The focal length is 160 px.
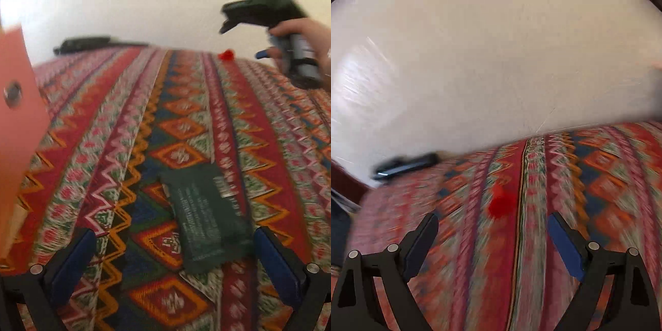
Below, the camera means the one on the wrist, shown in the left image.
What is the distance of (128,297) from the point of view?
7.5 cm

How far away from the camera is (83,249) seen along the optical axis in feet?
0.254

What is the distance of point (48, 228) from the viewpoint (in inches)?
3.98

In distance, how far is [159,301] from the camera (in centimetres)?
7.3

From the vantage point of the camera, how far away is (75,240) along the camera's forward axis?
0.077 metres

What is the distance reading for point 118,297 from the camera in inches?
2.91

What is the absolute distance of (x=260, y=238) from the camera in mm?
80

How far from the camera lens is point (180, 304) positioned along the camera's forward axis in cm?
7.2

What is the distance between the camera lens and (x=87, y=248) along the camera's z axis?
0.269 ft
